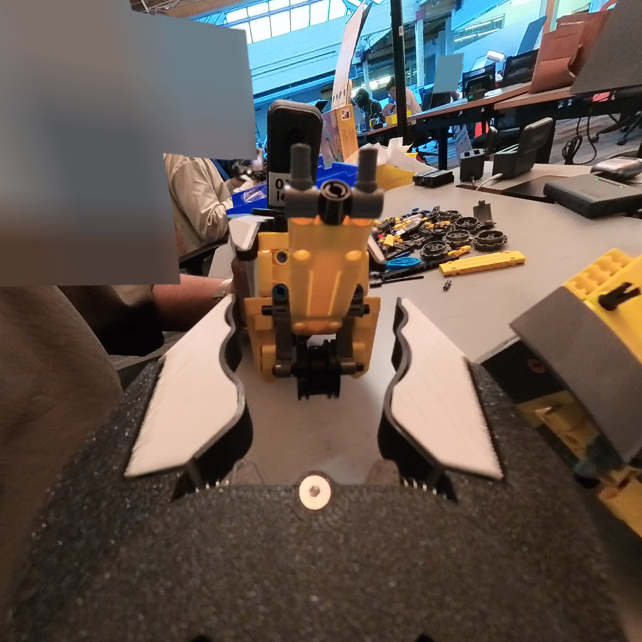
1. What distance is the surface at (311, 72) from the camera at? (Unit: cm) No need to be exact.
The camera is 498 cm from the surface at (311, 72).
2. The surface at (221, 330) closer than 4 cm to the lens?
No.
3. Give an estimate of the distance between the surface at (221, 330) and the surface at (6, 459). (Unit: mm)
My estimate is 192 mm.
